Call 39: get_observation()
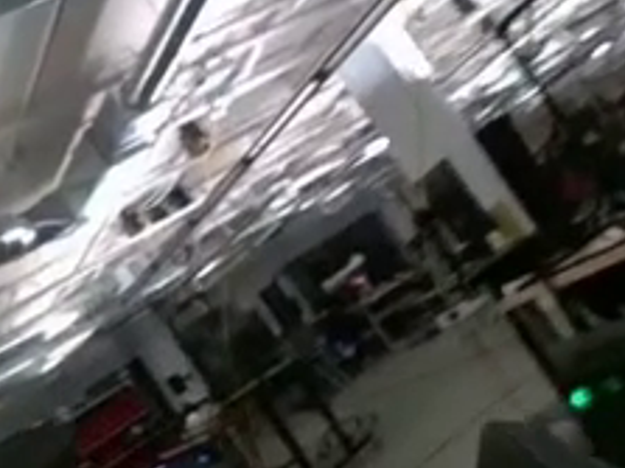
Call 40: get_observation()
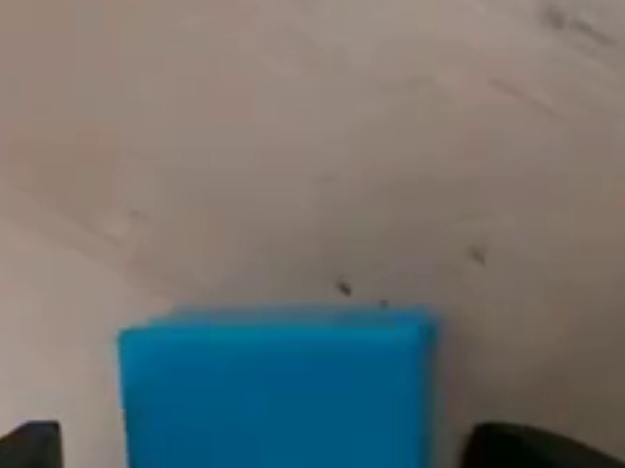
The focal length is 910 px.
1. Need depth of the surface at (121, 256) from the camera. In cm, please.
11
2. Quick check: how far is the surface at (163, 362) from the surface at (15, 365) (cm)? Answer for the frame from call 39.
89
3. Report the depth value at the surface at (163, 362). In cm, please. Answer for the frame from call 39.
547
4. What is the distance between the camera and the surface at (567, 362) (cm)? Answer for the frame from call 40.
10
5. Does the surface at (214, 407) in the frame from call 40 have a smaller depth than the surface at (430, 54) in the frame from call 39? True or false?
True.
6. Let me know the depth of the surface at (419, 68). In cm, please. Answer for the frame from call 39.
522
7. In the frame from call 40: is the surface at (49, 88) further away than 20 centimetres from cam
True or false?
False.
